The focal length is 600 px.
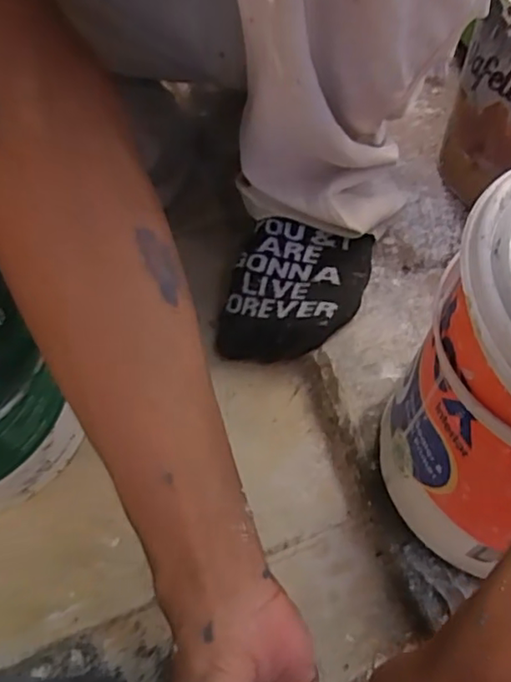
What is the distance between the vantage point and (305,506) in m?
0.42

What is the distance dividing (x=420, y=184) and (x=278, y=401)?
255 millimetres

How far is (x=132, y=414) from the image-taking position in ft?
0.96

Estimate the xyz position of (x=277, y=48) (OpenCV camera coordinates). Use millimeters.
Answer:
(10, -117, 258)

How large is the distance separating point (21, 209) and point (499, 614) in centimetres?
25.5

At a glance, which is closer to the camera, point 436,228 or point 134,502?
point 134,502

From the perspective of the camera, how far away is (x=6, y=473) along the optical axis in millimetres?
416

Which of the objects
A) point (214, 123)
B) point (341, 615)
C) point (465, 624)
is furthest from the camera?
point (214, 123)

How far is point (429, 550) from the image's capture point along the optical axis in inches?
14.77

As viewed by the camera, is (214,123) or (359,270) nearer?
(359,270)

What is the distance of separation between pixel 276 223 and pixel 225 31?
5.11 inches

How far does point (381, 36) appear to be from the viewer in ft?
0.81

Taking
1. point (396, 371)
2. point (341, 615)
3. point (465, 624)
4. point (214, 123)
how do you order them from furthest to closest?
point (214, 123) > point (396, 371) > point (341, 615) > point (465, 624)

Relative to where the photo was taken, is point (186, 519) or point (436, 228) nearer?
point (186, 519)

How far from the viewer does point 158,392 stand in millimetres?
295

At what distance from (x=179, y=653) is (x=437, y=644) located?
167 mm

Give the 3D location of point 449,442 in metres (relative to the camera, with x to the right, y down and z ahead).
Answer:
(0.100, 0.053, 0.297)

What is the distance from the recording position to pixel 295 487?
432mm

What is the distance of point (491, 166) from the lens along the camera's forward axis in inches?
20.00

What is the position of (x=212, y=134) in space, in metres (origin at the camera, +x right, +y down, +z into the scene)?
(-0.039, -0.195, 0.607)

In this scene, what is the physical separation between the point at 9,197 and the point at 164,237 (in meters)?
0.07

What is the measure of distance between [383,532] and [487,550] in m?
0.08

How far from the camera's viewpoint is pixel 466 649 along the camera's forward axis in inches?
5.85
